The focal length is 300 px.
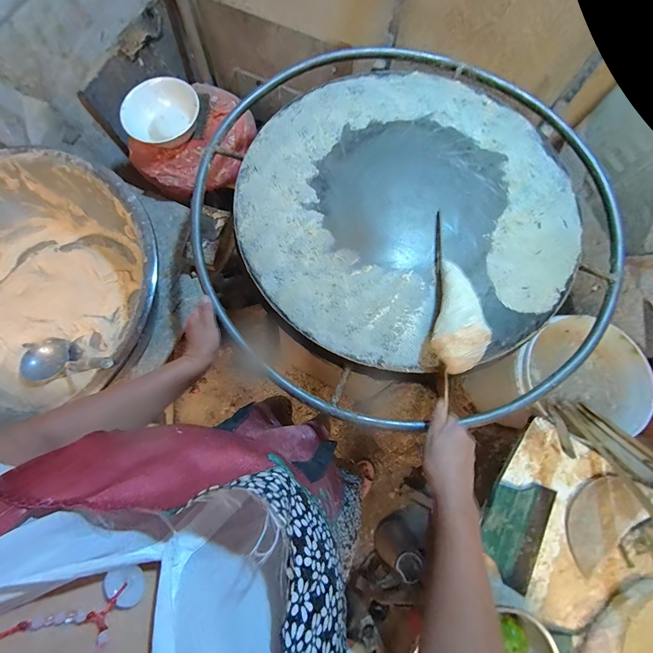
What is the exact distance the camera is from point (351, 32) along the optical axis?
0.893 meters

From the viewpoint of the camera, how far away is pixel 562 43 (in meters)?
0.670

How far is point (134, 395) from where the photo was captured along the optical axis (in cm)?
42.3

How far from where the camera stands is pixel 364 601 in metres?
1.097

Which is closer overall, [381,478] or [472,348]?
[472,348]

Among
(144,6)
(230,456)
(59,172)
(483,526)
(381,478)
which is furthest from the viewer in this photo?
(381,478)

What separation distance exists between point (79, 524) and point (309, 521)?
0.480ft

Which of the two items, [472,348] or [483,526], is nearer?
[472,348]

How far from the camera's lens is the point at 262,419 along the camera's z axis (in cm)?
55.0

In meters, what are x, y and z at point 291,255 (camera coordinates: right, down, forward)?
(-0.062, -0.126, 0.537)

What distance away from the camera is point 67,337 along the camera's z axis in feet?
2.325

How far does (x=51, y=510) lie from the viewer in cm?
17.8

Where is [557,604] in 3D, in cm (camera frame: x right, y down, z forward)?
(43.6, 52.3, 56.9)

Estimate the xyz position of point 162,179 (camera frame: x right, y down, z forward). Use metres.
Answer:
(-0.412, -0.369, 0.758)

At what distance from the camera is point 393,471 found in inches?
49.32

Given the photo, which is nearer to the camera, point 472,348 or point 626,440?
point 472,348

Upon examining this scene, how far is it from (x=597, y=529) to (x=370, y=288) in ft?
2.116

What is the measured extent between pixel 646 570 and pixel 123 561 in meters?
0.892

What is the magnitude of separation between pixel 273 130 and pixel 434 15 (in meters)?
0.491

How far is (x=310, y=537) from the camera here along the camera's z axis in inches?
8.72

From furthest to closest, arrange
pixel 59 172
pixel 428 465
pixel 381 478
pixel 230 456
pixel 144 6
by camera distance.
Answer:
1. pixel 381 478
2. pixel 144 6
3. pixel 59 172
4. pixel 428 465
5. pixel 230 456

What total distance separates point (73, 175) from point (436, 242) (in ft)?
2.508

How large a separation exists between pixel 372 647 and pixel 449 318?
1.229 meters
